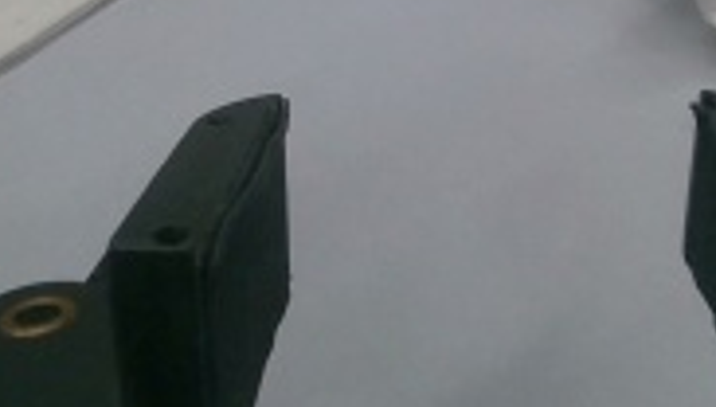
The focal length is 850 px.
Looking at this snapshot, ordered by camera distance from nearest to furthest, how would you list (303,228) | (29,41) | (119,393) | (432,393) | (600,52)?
(119,393) → (432,393) → (303,228) → (600,52) → (29,41)

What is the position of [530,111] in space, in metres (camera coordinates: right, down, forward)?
(0.039, -0.021, 0.189)

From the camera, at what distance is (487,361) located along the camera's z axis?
0.506 feet

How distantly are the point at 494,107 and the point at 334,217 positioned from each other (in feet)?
0.149

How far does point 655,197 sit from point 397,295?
0.185 ft

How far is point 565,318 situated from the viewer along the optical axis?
15.8 cm

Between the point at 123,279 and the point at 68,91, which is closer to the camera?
the point at 123,279

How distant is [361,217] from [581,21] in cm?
7.8

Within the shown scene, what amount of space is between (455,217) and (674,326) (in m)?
0.047

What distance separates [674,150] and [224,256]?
0.130 m

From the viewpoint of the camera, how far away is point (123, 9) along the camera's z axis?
227 millimetres

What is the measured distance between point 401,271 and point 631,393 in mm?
48

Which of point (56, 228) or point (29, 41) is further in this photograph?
point (29, 41)

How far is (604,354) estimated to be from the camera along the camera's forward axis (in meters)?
0.153

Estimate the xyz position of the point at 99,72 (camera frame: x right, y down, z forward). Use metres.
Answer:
(-0.064, -0.033, 0.212)

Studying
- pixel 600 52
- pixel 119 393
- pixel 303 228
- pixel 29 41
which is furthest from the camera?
pixel 29 41

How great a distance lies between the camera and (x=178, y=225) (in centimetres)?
7.4

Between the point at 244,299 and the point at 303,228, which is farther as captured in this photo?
the point at 303,228

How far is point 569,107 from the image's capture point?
0.188 metres

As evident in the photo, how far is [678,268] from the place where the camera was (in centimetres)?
16.1

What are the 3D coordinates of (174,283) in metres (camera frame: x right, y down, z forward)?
(-0.015, 0.006, 0.071)

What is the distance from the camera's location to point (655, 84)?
0.189m

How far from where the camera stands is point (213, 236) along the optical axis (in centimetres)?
7.3
